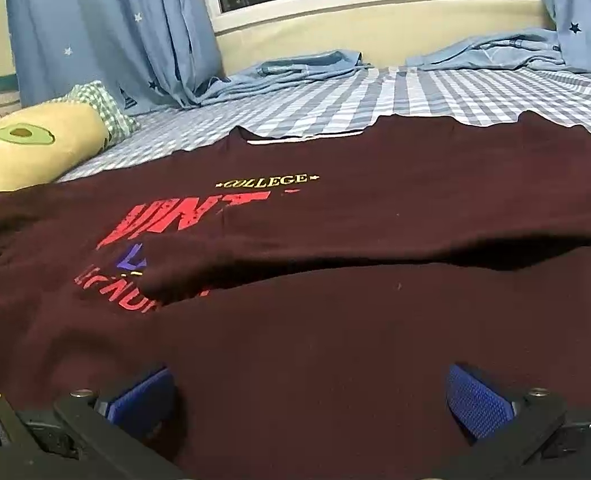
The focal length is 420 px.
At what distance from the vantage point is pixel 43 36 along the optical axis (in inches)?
54.97

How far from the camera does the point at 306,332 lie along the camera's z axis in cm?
16.2

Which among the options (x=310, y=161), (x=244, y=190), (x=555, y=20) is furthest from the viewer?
(x=555, y=20)

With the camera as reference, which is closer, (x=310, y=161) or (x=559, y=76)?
(x=310, y=161)

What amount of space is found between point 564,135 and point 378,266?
0.894ft

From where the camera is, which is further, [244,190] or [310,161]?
[310,161]

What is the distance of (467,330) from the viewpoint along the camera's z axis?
15.2 centimetres

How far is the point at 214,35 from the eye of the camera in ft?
4.324

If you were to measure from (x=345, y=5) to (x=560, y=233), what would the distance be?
1341 millimetres

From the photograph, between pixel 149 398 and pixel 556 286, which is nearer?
pixel 149 398

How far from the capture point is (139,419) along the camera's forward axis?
0.319ft

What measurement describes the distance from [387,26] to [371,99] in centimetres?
68.5

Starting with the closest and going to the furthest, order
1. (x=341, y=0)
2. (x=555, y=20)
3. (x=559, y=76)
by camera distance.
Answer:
1. (x=559, y=76)
2. (x=555, y=20)
3. (x=341, y=0)

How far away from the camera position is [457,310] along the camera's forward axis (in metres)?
0.164

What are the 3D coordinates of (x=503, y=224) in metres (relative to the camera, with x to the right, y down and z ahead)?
(0.107, -0.009, 0.201)

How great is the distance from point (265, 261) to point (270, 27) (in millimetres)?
1358

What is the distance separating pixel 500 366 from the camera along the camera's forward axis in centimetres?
13.2

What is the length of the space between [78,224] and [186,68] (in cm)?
101.3

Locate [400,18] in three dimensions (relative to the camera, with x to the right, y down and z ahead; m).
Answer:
(0.342, -0.749, 1.249)

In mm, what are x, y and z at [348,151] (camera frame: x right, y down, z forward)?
(58, -97, 455)

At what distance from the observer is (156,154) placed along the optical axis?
73.1 cm

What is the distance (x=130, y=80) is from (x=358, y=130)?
48.82 inches

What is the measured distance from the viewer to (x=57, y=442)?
2.87 inches
